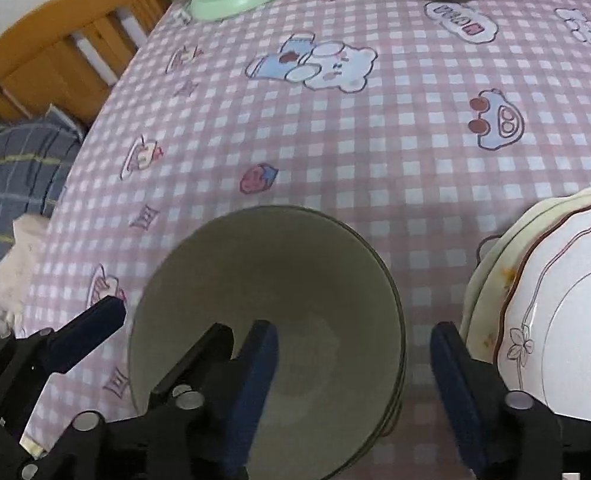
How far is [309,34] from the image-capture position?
35.9 centimetres

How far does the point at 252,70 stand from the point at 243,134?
9.4 cm

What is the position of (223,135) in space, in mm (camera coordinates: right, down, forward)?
(-69, -96, 324)

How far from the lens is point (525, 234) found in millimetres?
170

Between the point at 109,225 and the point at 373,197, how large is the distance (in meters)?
0.25

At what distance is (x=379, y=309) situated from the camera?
0.446 ft

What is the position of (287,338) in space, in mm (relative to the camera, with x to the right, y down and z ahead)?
(-4, 44, 158)

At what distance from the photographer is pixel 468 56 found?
28.7 centimetres

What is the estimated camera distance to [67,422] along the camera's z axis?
0.25 metres

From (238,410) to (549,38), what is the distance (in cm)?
42.1

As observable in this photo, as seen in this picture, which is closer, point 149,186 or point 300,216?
point 300,216

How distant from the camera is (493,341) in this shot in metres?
0.15

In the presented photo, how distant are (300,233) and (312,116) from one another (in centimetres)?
17.4

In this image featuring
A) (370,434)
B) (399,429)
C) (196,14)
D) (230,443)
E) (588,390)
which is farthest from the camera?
(196,14)

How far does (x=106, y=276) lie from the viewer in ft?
0.98

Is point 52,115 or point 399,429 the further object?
point 52,115

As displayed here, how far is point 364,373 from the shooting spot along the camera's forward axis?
13.1 cm

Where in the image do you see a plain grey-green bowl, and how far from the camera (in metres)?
(285,282), 0.165 metres
